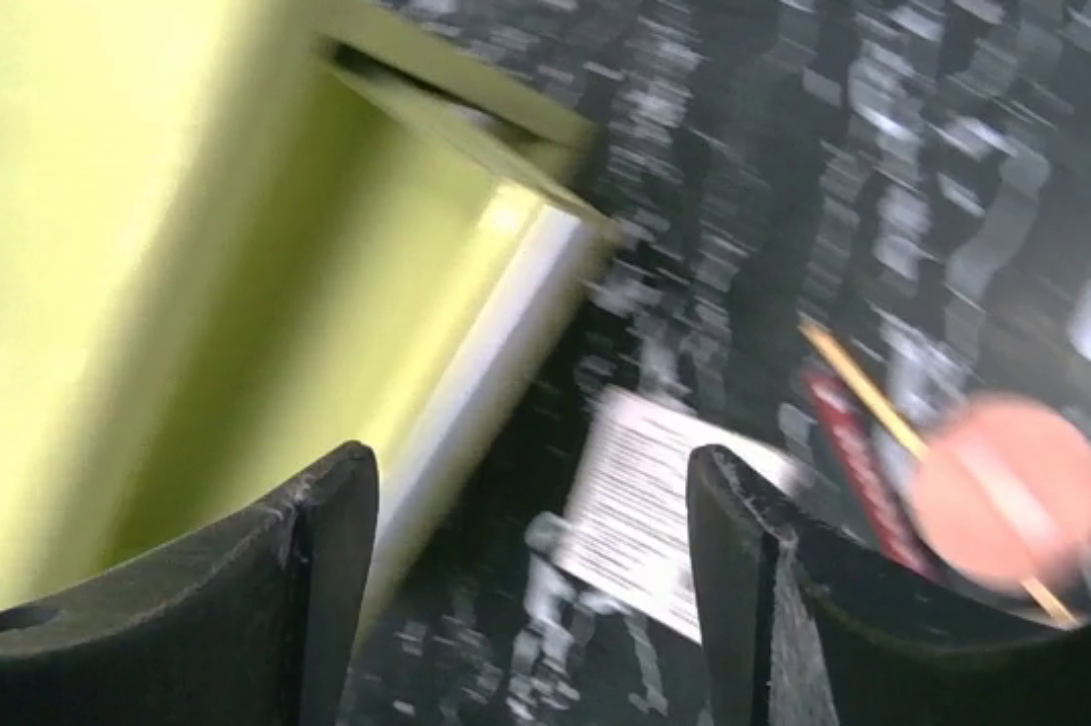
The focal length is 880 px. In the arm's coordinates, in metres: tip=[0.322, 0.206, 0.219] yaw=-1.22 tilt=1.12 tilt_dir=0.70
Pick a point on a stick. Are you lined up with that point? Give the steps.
Stick: pixel (848, 451)
Where the gripper would land if lowered vertically: (868, 470)
Error right in the picture ≈ -0.007 m
Error up in the picture ≈ 0.008 m
Picture right, in the arm's axes = (cos(yaw), sin(yaw)) = (cos(-1.22), sin(-1.22)) = (0.344, -0.939)
Picture up, in the arm's axes = (-sin(yaw), cos(yaw)) = (0.939, 0.344)
Move = error right × picture right + error up × picture up = -0.007 × (0.344, -0.939) + 0.008 × (0.939, 0.344) = (0.005, 0.009) m
Target = tip + move = (0.322, 0.206) + (0.005, 0.009) = (0.327, 0.215) m
Distance to move = √(0.005² + 0.009²) = 0.010 m
Lined up (within 0.02 m)? 0.010 < 0.02, so yes
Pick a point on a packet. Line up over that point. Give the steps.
Packet: pixel (647, 512)
Where the gripper would land if lowered vertically: (868, 470)
Error right in the picture ≈ -0.088 m
Error up in the picture ≈ -0.016 m
Picture right, in the arm's axes = (cos(yaw), sin(yaw)) = (cos(-1.22), sin(-1.22)) = (0.344, -0.939)
Picture up, in the arm's axes = (-sin(yaw), cos(yaw)) = (0.939, 0.344)
Move = error right × picture right + error up × picture up = -0.088 × (0.344, -0.939) + (-0.016) × (0.939, 0.344) = (-0.045, 0.077) m
Target = tip + move = (0.322, 0.206) + (-0.045, 0.077) = (0.277, 0.283) m
Distance to move = √((-0.045)² + 0.077²) = 0.089 m
Lined up before moving (within 0.02 m)? 0.089 ≥ 0.02, so no
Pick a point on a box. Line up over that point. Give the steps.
Box: pixel (179, 268)
Where the gripper would land if lowered vertically: (868, 470)
Error right in the picture ≈ -0.172 m
Error up in the picture ≈ 0.066 m
Picture right, in the arm's axes = (cos(yaw), sin(yaw)) = (cos(-1.22), sin(-1.22)) = (0.344, -0.939)
Picture up, in the arm's axes = (-sin(yaw), cos(yaw)) = (0.939, 0.344)
Move = error right × picture right + error up × picture up = -0.172 × (0.344, -0.939) + 0.066 × (0.939, 0.344) = (0.003, 0.184) m
Target = tip + move = (0.322, 0.206) + (0.003, 0.184) = (0.325, 0.390) m
Distance to move = √(0.003² + 0.184²) = 0.184 m
Lined up before moving (within 0.02 m)? 0.184 ≥ 0.02, so no
